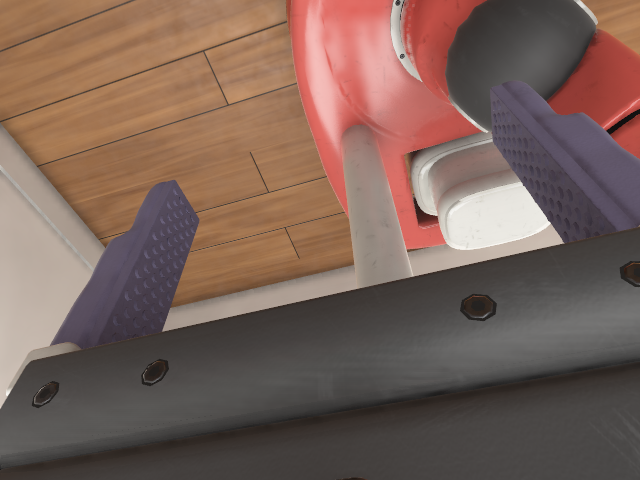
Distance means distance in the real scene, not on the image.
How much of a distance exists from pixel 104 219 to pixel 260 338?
4.296 ft

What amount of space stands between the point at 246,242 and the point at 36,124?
0.606m

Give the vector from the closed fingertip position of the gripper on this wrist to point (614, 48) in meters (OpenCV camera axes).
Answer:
(0.201, -0.105, 0.145)

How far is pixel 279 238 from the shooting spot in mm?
1278

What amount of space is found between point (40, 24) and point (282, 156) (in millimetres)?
584

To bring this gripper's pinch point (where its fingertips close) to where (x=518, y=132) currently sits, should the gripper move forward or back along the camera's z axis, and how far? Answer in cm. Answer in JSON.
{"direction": "back", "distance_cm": 3.5}

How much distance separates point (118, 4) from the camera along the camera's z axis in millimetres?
873

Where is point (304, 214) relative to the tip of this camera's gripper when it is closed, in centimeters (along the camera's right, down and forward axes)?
(-4.8, -4.5, 107.3)

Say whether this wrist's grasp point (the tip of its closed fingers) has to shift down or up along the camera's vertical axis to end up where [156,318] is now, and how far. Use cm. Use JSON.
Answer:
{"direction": "down", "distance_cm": 5.1}

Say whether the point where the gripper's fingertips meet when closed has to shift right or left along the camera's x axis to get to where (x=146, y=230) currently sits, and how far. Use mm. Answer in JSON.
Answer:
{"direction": "left", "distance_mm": 57}

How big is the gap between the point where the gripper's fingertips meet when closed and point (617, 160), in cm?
8.5

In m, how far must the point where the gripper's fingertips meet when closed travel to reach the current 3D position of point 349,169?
0.366

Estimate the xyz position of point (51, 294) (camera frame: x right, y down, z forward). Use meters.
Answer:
(-0.676, 0.137, 1.068)

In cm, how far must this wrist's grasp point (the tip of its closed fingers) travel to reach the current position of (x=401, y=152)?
48.4

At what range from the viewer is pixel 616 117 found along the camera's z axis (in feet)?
0.894

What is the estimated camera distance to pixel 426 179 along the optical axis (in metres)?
0.637

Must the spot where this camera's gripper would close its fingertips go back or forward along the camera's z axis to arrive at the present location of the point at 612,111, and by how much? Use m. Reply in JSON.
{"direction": "forward", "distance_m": 0.125}

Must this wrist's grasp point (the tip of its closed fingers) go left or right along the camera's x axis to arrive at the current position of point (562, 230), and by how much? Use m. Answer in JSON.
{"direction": "right", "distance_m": 0.056}

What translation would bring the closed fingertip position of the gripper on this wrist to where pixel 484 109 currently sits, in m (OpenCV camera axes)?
(0.132, -0.079, 0.198)

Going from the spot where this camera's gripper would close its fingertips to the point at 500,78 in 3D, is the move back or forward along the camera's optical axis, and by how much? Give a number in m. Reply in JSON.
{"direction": "forward", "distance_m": 0.174}
